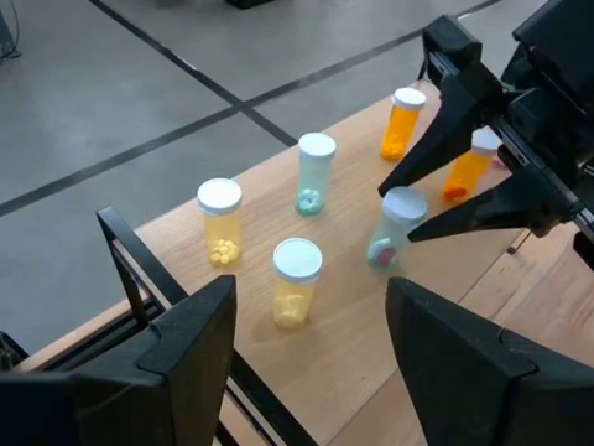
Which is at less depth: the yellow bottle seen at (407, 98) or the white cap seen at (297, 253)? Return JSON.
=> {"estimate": "white cap"}
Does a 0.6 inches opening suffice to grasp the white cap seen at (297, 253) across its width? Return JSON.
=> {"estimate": false}
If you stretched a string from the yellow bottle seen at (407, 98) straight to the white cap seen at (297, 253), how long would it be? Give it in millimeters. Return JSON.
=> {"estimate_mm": 197}
